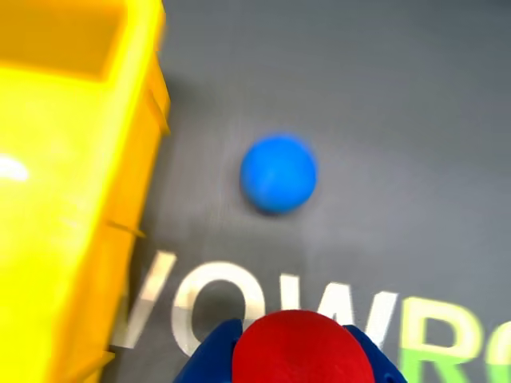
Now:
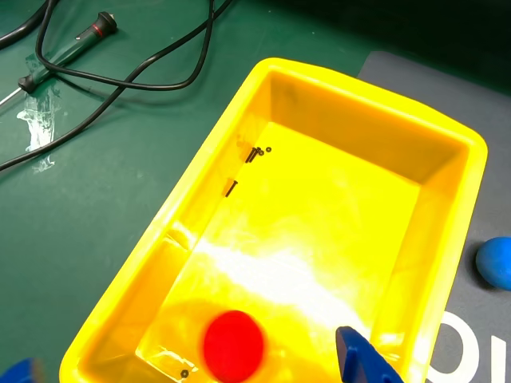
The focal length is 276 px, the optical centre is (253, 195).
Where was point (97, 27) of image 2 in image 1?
out of view
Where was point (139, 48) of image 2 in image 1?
out of view
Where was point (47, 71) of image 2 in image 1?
out of view
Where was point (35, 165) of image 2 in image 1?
out of view
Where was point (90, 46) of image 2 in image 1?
out of view
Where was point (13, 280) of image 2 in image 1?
out of view
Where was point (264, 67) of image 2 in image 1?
out of view
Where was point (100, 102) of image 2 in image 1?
out of view
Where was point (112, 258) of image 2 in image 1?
out of view
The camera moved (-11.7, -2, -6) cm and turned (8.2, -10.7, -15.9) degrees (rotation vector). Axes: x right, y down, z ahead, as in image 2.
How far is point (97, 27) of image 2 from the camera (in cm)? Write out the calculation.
In image 1: out of view, so can't triangulate
Depth ≈ 27.4 cm
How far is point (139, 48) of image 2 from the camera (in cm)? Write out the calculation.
In image 1: out of view, so can't triangulate
Depth ≈ 28.2 cm
